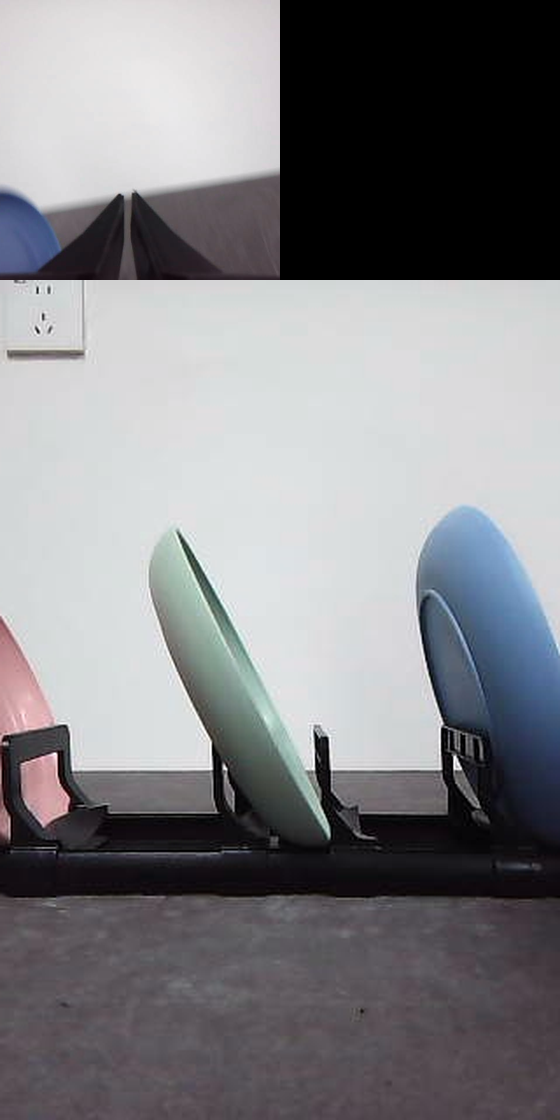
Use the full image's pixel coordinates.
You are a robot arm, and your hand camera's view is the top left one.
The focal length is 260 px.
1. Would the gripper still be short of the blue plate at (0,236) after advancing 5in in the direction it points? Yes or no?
yes
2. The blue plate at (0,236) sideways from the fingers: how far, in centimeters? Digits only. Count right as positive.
-16.5
